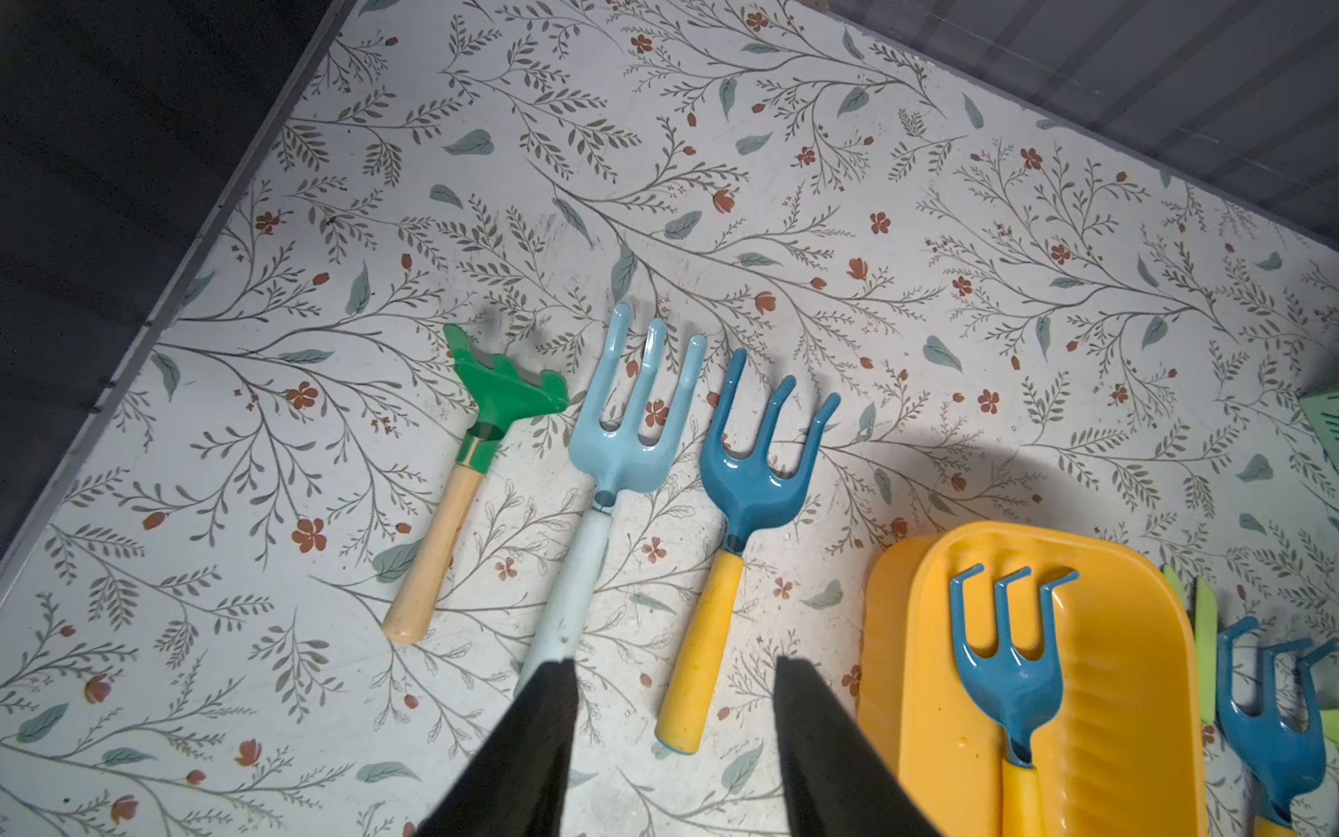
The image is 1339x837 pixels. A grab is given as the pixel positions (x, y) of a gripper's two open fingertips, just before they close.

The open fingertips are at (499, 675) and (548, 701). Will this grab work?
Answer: No

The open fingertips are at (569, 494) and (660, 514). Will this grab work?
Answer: Yes

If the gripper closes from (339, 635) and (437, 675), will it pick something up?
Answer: No

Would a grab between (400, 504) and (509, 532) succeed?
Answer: Yes

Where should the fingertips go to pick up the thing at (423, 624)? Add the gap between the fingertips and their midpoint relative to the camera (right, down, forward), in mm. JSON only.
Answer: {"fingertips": [[434, 477], [497, 504]], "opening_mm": 39, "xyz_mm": [-117, 39, 271]}

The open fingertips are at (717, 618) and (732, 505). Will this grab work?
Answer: No

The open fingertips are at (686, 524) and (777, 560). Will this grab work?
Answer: Yes

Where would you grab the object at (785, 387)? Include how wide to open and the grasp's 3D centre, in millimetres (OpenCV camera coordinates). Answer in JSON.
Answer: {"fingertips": [[702, 530], [762, 555]], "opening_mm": 40, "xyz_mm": [39, 71, 286]}

